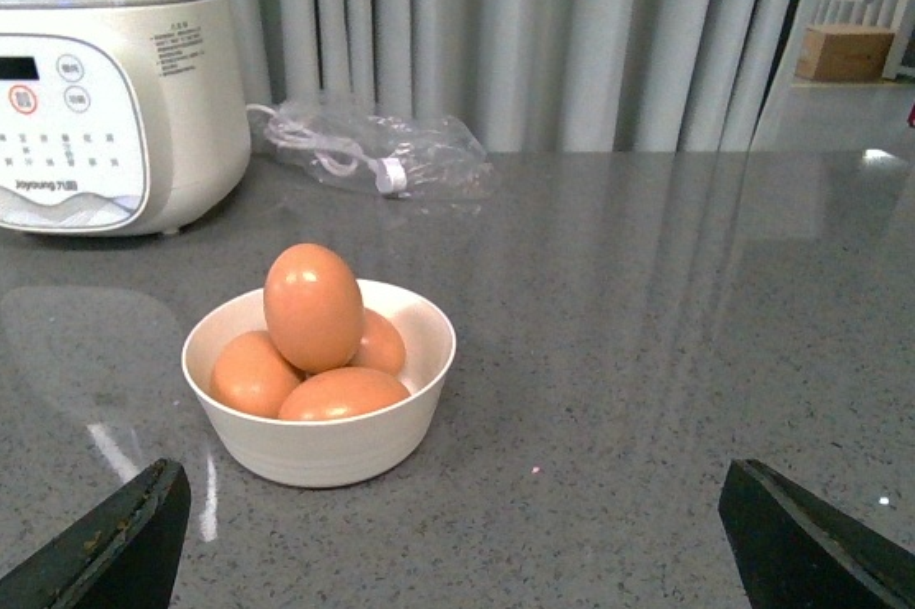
tool tip to the egg seen at (313, 298) - 0.170 m
approach-axis distance from the jaw tips to the bowl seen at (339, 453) - 0.117 m
the bowl left/right of gripper - left
